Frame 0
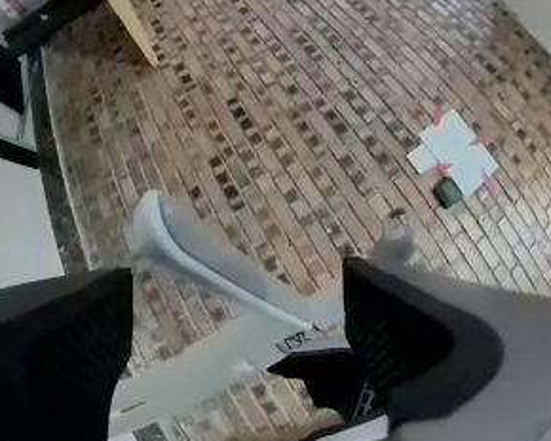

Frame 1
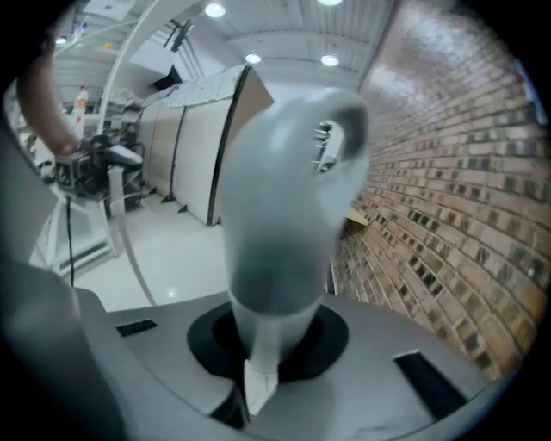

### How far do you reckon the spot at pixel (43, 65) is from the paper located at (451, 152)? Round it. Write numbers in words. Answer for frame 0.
Two hundred centimetres

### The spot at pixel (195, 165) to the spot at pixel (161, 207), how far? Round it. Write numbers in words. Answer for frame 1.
Seventy-eight centimetres

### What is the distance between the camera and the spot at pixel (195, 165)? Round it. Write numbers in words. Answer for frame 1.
One hundred thirty-four centimetres

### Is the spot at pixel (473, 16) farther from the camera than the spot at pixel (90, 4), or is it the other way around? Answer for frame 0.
The spot at pixel (473, 16)

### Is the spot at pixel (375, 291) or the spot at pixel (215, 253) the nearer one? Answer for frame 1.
The spot at pixel (375, 291)

